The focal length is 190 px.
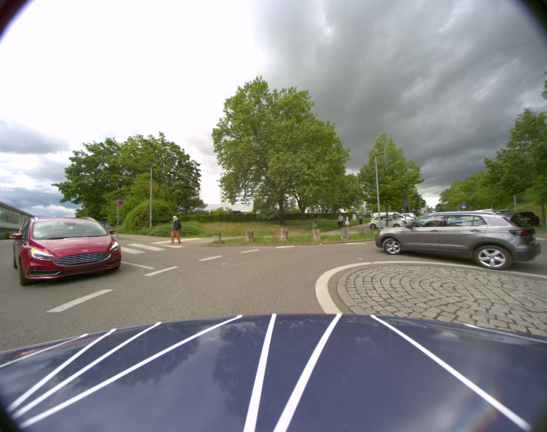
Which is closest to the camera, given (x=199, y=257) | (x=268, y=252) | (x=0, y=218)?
(x=199, y=257)

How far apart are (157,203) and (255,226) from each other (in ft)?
33.0

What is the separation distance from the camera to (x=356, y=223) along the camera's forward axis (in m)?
29.4

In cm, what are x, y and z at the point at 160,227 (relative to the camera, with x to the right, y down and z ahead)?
(-1013, 82, 1711)

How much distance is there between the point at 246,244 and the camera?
34.9 ft

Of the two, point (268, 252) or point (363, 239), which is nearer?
point (268, 252)

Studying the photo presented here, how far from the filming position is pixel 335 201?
145ft

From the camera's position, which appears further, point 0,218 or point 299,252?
point 0,218

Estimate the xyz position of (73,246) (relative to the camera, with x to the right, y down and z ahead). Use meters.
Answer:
(-5.29, 0.74, 5.05)

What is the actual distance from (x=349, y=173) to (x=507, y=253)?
1711 inches

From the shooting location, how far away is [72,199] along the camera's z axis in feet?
96.4

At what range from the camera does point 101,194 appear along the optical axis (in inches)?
1188

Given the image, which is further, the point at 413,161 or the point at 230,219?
the point at 230,219

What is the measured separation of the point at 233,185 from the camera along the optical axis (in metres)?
24.1

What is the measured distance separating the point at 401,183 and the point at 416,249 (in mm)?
12849

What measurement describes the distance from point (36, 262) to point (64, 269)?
67 cm

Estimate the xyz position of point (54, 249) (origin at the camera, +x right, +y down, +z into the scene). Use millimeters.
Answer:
(-5455, 784, 4758)

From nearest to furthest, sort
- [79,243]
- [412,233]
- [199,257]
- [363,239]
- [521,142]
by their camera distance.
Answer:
[79,243]
[412,233]
[199,257]
[363,239]
[521,142]

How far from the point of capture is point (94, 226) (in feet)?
21.0

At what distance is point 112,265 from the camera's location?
5.42 meters

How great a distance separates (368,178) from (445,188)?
82240 millimetres

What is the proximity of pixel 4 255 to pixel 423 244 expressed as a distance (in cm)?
1844

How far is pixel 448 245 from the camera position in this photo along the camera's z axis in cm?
587
